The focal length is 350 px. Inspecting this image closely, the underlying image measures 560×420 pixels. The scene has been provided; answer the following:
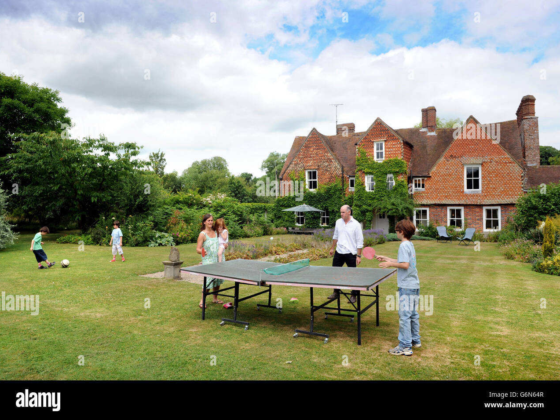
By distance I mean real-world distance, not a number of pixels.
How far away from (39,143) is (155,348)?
80.9ft

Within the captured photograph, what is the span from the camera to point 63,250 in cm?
1921

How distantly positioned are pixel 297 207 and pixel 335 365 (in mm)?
25499

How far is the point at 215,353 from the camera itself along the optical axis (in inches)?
215

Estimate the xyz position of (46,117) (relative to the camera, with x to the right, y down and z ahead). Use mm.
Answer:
(-22209, -8782, 33486)

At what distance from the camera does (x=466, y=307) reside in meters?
8.10

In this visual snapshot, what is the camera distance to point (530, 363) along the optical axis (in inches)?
197

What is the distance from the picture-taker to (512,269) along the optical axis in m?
13.2

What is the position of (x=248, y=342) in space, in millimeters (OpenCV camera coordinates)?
(-531, 2250, 5988)

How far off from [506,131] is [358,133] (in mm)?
13114

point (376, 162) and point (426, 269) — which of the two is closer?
point (426, 269)

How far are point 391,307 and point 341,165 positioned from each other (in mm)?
25369

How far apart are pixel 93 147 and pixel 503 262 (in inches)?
984

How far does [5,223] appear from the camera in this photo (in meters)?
19.0

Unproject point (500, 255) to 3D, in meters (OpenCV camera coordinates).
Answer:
(10.73, 2.22, 17.13)

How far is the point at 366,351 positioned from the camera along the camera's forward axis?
5548 mm

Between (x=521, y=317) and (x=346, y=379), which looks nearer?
(x=346, y=379)

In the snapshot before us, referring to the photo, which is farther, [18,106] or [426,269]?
[18,106]

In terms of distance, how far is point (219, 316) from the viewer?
757 cm

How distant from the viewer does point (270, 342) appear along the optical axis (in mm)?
5957

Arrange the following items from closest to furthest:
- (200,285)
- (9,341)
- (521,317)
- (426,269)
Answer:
1. (9,341)
2. (521,317)
3. (200,285)
4. (426,269)

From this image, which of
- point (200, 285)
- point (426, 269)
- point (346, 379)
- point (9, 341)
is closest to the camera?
point (346, 379)
